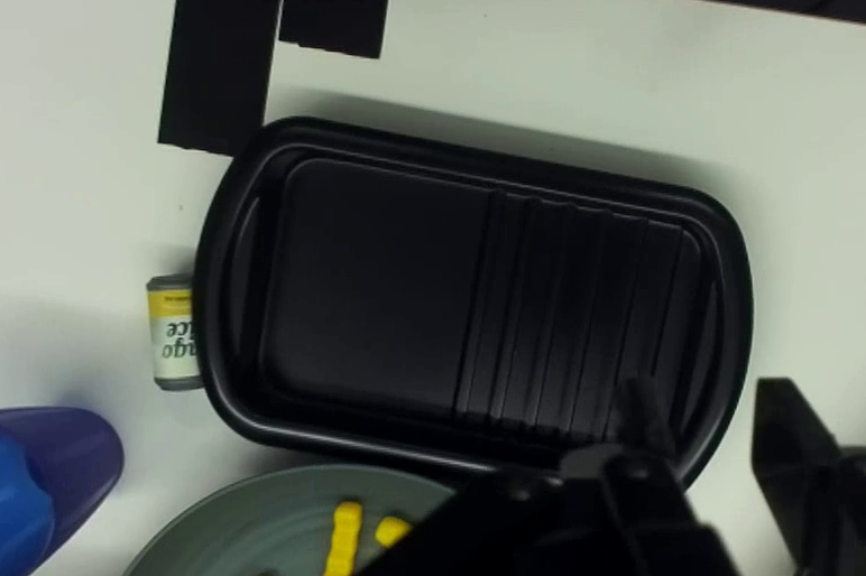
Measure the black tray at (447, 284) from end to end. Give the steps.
True span ~ 26.1 cm
Endpoints: (196, 264), (746, 364)
Span in pixels = sqrt((746 - 196)**2 + (364 - 264)**2) = 559 px
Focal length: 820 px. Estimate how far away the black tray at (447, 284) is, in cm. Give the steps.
Depth = focal length * true span / span in pixels = 820 * 26.1 / 559 = 38.3 cm
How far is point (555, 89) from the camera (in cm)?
39.8
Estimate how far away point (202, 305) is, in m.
0.386
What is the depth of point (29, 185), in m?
0.412
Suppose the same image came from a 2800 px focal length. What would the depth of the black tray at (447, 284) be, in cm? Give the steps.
Depth = focal length * true span / span in pixels = 2800 * 26.1 / 559 = 130.7 cm
